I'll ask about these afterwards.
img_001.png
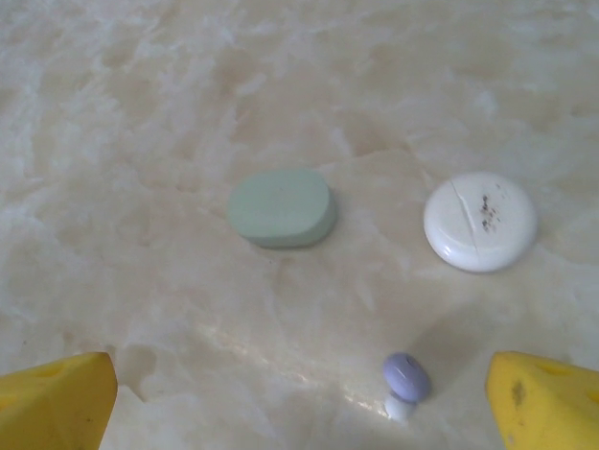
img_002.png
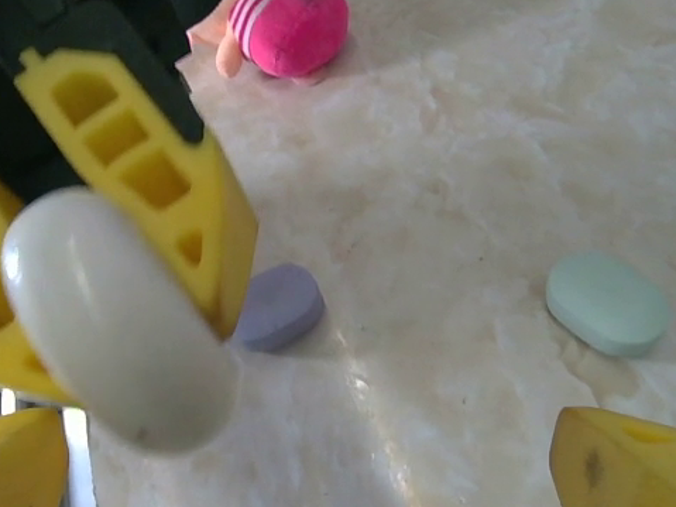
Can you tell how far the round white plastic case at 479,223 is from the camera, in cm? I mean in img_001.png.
The round white plastic case at 479,223 sits about 17.0 centimetres away.

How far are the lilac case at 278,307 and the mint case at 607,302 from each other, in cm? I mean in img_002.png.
About 17.3 centimetres.

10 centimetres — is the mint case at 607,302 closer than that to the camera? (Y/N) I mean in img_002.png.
N

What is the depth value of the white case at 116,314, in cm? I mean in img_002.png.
Somewhere near 8.1 centimetres.

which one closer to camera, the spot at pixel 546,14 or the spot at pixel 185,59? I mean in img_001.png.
The nearer one is the spot at pixel 546,14.

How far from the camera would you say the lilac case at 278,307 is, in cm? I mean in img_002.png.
It's 32.0 centimetres away.

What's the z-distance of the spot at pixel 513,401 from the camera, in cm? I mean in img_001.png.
Close to 8.3 centimetres.

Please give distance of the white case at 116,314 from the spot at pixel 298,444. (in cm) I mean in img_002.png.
I get 24.0 centimetres.

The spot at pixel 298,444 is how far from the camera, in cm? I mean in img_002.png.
Approximately 30.2 centimetres.

